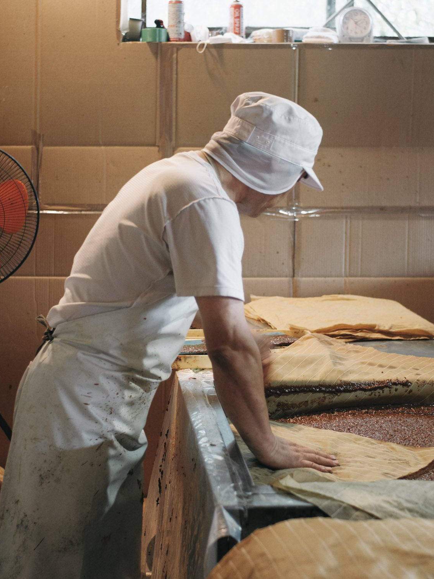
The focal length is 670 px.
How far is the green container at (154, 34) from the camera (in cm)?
302.0
